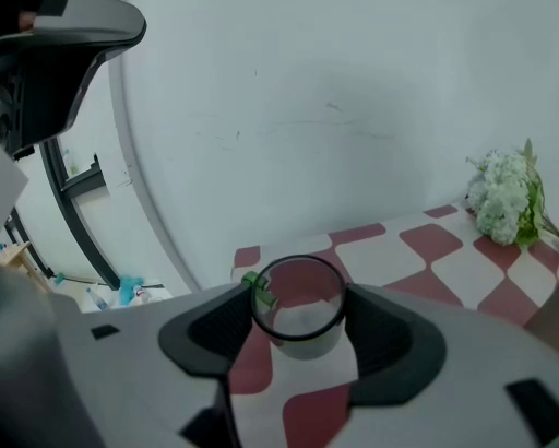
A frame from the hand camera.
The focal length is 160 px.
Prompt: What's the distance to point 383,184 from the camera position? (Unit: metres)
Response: 0.429 m

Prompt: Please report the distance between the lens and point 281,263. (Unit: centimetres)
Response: 10.2 cm

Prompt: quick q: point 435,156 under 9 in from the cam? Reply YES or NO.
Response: NO

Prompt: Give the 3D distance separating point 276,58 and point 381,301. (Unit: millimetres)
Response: 450 mm

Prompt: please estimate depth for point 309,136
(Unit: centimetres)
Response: 36.0 cm

